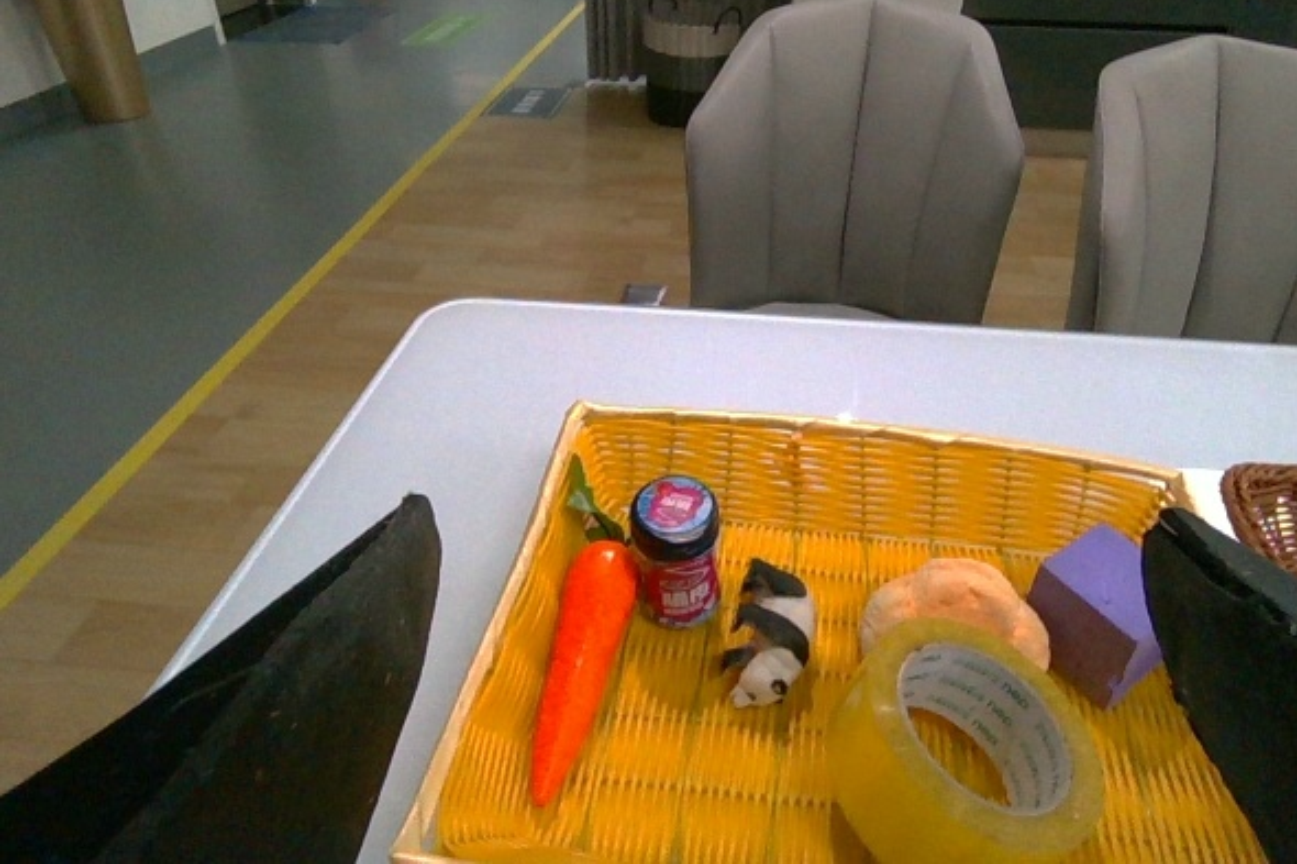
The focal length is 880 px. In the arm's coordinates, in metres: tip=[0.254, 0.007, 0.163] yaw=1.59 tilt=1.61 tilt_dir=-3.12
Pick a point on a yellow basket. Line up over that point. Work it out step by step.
Yellow basket: at (686, 777)
Going straight down, the gripper lands: below the picture
Error right in the picture: about -0.006 m
Error up in the picture: about 0.194 m
Picture right, in the arm's axes = (cos(yaw), sin(yaw)) = (cos(1.59), sin(1.59)) = (-0.019, 1.000)
Picture up, in the arm's axes = (-sin(yaw), cos(yaw)) = (-1.000, -0.019)
Move = error right * picture right + error up * picture up = -0.006 * (-0.019, 1.000) + 0.194 * (-1.000, -0.019) = (-0.194, -0.010) m
Target = tip + move = (0.254, 0.007) + (-0.194, -0.010) = (0.060, -0.003) m
Length of the move = sqrt((-0.194)^2 + (-0.010)^2) = 0.194 m
Lined up to begin with (within 0.02 m)? 0.194 >= 0.02, so no
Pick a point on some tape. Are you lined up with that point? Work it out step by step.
Tape: at (911, 814)
Going straight down, the gripper lands: below the picture
Error right in the picture: about 0.082 m
Error up in the picture: about 0.139 m
Picture right, in the arm's axes = (cos(yaw), sin(yaw)) = (cos(1.59), sin(1.59)) = (-0.019, 1.000)
Picture up, in the arm's axes = (-sin(yaw), cos(yaw)) = (-1.000, -0.019)
Move = error right * picture right + error up * picture up = 0.082 * (-0.019, 1.000) + 0.139 * (-1.000, -0.019) = (-0.141, 0.079) m
Target = tip + move = (0.254, 0.007) + (-0.141, 0.079) = (0.113, 0.086) m
Length of the move = sqrt((-0.141)^2 + 0.079^2) = 0.162 m
Lined up (within 0.02 m)? 0.162 >= 0.02, so no
